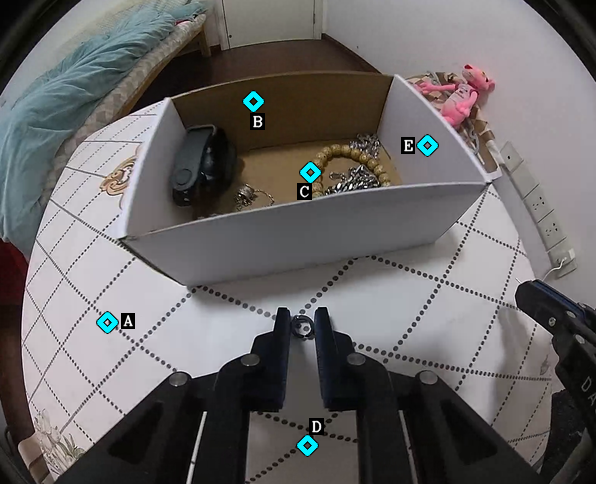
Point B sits 15.2 centimeters from the camera.
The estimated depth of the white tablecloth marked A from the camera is 12.6 centimeters.
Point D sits 9.6 centimeters from the camera.
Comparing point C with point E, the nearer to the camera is point E.
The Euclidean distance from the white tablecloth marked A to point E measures 26.4 centimeters.
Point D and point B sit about 23.0 centimeters from each other.
